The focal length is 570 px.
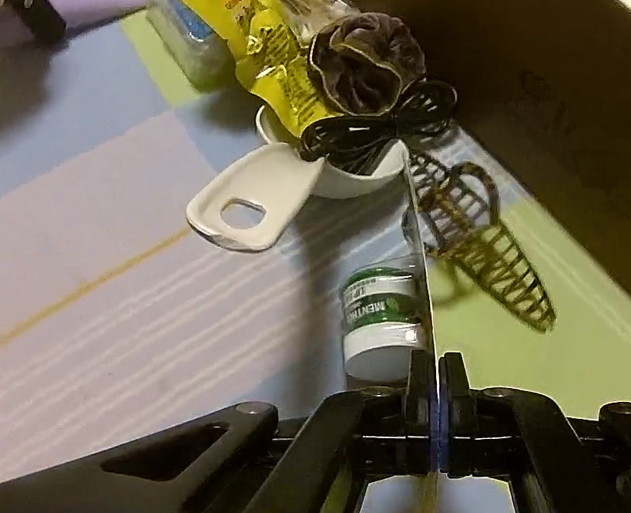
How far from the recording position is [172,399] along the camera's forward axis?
21.2 centimetres

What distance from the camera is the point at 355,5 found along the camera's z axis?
321mm

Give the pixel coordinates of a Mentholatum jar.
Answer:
[384, 323]

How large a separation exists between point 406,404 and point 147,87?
0.25m

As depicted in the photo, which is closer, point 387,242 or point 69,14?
point 387,242

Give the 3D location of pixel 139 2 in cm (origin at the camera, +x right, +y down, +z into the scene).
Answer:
(-11.7, -15.5, 32.7)

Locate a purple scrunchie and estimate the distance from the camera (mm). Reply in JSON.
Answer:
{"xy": [369, 65], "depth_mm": 270}

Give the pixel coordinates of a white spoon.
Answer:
[273,188]

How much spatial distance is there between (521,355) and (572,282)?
0.05 metres

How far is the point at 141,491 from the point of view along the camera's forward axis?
66 mm

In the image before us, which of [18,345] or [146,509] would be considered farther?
[18,345]

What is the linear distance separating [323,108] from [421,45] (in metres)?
0.07

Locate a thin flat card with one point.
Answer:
[423, 250]

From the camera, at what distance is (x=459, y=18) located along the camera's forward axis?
25.6 centimetres

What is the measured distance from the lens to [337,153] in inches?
9.97

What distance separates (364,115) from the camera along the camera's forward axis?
0.27 metres

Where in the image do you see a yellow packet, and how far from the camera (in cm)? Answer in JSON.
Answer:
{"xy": [261, 42], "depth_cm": 26.1}

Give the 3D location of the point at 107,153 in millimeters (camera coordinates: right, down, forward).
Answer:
(-104, -48, 268)

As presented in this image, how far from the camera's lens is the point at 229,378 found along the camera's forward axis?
219mm

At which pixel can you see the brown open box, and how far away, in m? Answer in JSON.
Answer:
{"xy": [589, 65], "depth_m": 0.206}

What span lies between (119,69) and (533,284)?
246 mm

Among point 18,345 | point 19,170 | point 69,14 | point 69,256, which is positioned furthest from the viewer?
point 69,14

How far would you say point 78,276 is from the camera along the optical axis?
0.768 feet
